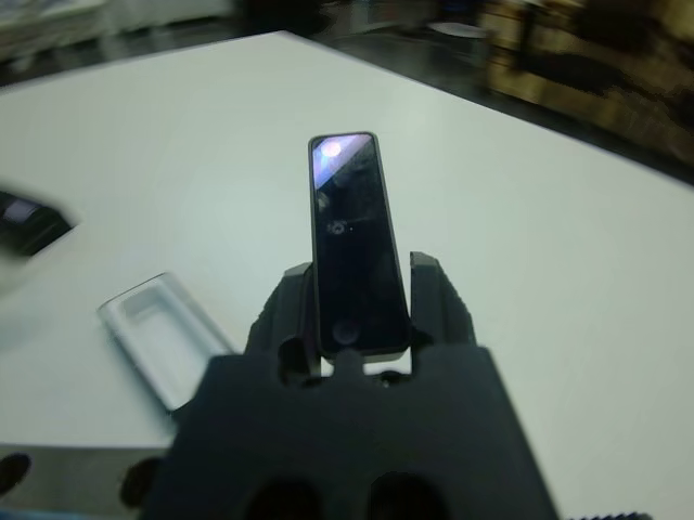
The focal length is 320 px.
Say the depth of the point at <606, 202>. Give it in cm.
Roughly 38.4 centimeters from the viewpoint.
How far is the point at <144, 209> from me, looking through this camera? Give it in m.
Close to 0.330 meters.
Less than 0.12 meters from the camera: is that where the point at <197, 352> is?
No.
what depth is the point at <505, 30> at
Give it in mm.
The depth is 2113 millimeters.
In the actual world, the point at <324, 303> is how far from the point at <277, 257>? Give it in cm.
It comes to 21.5 centimeters.
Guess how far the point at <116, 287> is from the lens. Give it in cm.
Close to 26.3 centimeters.
